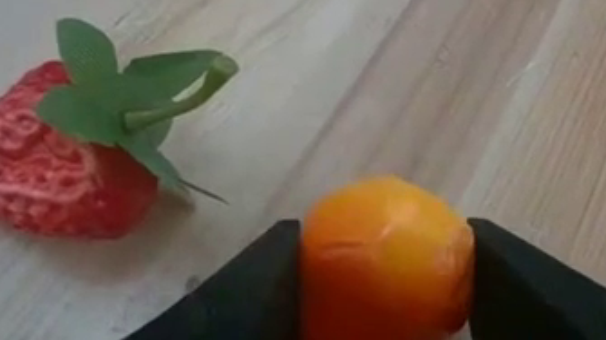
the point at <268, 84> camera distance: 13 cm
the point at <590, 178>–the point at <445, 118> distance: 3 cm
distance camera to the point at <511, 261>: 8 cm
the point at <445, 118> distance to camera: 13 cm
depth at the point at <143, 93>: 10 cm
